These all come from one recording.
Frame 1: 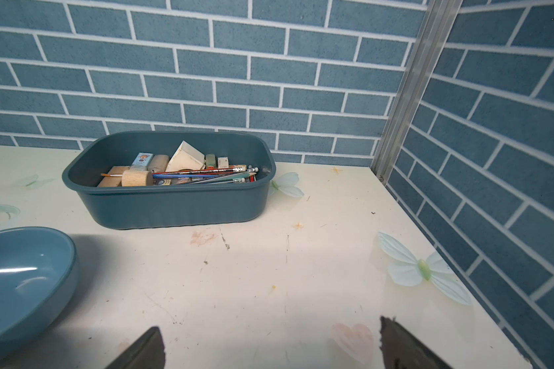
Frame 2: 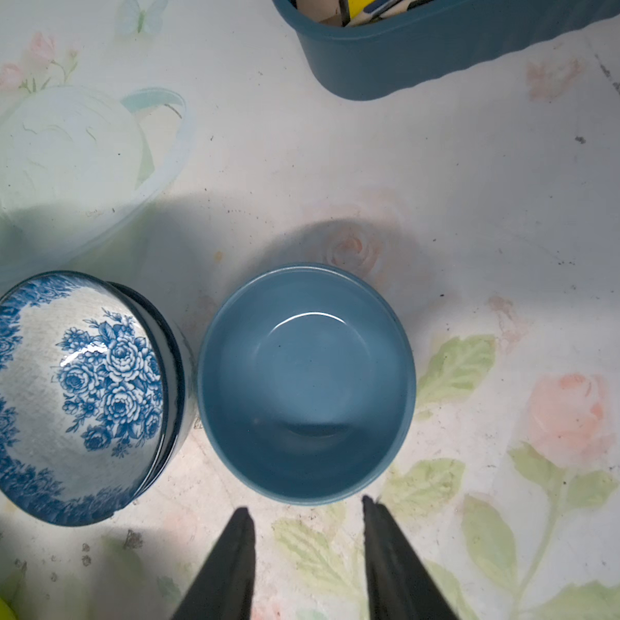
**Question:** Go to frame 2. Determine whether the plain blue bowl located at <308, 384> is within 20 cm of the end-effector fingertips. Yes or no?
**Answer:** yes

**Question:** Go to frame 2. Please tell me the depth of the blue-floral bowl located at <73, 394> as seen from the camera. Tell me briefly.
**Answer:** 21.5 cm from the camera.

